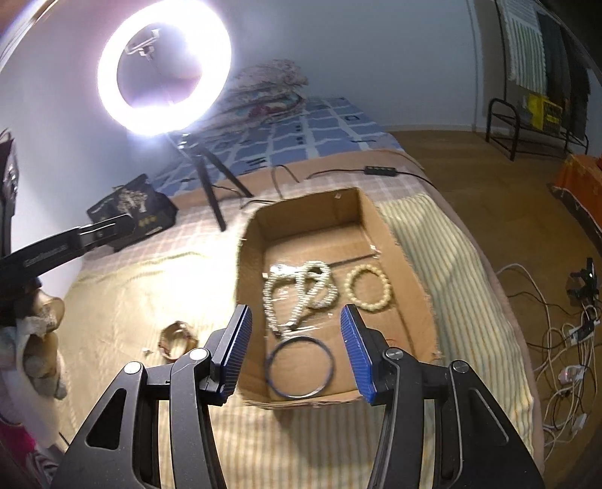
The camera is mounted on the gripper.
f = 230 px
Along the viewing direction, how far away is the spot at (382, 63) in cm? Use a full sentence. In camera coordinates, the spot at (382, 63) has a depth of 109.9 cm.
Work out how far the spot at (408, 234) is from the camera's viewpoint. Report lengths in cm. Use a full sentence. The spot at (408, 234) lies at roughly 30.6 cm from the camera.
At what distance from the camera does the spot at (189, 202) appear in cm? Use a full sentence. The range from the camera to the spot at (189, 202) is 55.7 cm.
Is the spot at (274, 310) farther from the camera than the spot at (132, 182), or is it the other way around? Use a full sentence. Of the two, the spot at (274, 310) and the spot at (132, 182), the farther is the spot at (132, 182).
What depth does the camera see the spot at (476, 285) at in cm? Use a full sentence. Measured from the camera, the spot at (476, 285) is 22.6 cm away.
